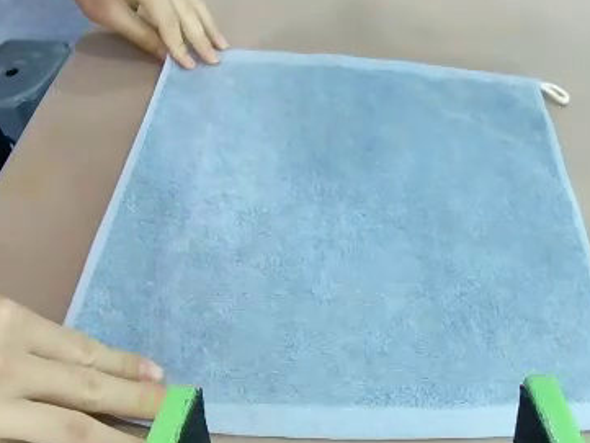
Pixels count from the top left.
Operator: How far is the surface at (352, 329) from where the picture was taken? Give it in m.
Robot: 0.344 metres.
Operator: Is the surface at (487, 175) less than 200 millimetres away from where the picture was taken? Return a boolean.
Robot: false
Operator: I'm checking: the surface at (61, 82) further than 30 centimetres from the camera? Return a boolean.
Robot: true
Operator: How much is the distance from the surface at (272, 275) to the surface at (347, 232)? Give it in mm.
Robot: Roughly 60 millimetres in a straight line.
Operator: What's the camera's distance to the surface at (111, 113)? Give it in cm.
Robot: I'd estimate 47.3 centimetres.
